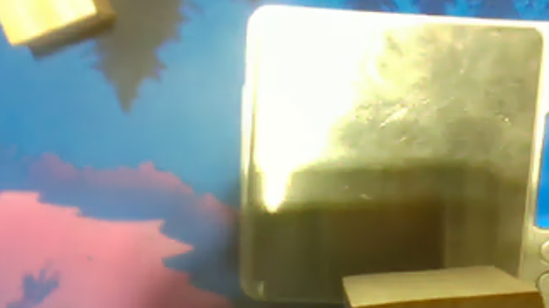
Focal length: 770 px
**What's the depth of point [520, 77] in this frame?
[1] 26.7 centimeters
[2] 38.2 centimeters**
1

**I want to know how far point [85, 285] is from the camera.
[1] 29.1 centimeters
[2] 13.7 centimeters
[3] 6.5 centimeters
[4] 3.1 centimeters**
1

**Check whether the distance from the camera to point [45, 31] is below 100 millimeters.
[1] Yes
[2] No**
2

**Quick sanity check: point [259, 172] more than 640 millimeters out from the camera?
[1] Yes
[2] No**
2

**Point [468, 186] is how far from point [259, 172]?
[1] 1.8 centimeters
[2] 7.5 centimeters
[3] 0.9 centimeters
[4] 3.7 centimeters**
2

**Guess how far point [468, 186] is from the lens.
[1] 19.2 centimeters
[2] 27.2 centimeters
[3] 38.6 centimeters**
2

